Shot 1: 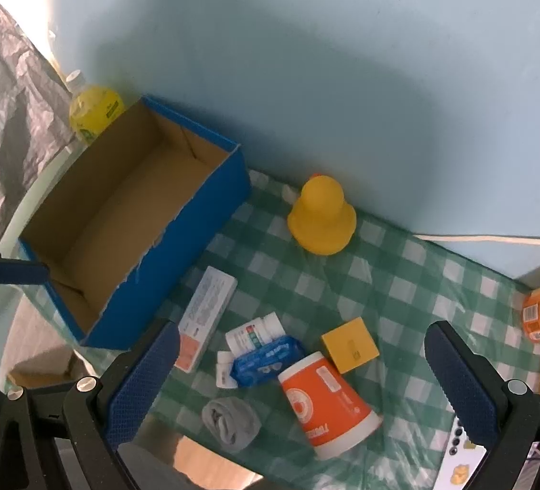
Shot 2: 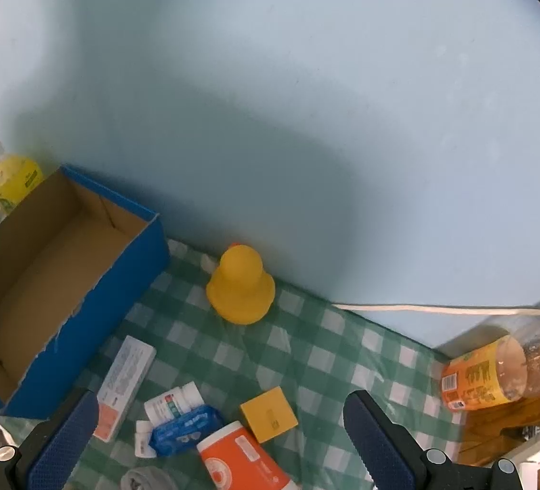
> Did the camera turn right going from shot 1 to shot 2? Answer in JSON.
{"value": "yes"}
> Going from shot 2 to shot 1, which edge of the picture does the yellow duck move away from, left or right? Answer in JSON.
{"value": "left"}
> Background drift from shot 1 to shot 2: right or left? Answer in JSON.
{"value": "left"}
